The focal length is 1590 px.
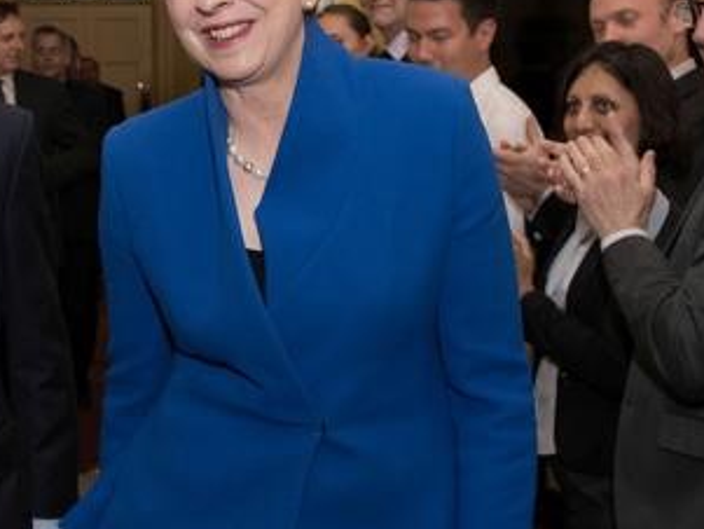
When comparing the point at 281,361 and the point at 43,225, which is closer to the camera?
the point at 281,361

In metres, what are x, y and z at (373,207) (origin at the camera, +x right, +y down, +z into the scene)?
(0.02, -0.07, 1.99)

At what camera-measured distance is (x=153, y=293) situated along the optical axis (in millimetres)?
2114

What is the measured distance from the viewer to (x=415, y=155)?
2.02m

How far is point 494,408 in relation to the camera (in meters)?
2.06

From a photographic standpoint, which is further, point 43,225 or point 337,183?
point 43,225

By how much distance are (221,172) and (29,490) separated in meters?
0.80

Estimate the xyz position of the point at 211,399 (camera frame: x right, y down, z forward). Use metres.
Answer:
(-0.18, 0.17, 2.05)

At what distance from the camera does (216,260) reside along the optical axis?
2.02 metres

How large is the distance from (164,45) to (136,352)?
12.5m

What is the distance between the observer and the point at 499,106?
4.68 metres

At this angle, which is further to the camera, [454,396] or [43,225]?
[43,225]

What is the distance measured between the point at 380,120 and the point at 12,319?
0.81 m

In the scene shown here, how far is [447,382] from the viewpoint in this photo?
6.87 ft

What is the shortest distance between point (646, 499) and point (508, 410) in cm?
75

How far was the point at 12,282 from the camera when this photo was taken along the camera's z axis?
252 centimetres

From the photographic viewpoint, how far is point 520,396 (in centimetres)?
207

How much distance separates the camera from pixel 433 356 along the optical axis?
2.08 m

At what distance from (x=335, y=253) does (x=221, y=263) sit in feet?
0.48

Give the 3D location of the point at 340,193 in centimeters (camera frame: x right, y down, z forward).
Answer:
(-2, -9, 200)

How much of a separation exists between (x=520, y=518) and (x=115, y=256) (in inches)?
25.2
